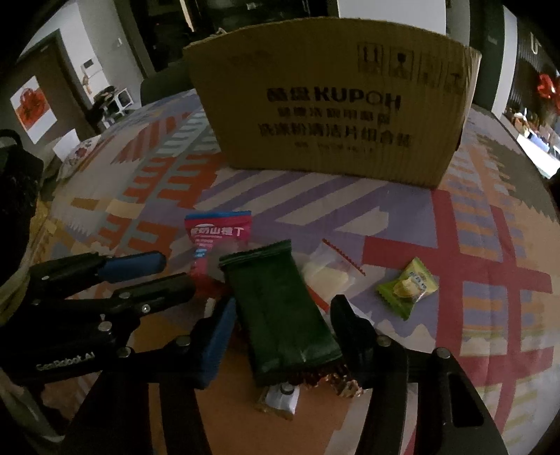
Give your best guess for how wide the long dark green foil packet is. 4.6 cm or so.
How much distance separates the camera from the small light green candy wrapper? I'd estimate 12.7 cm.
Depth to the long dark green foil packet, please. The camera is 12.1 cm from the long dark green foil packet.
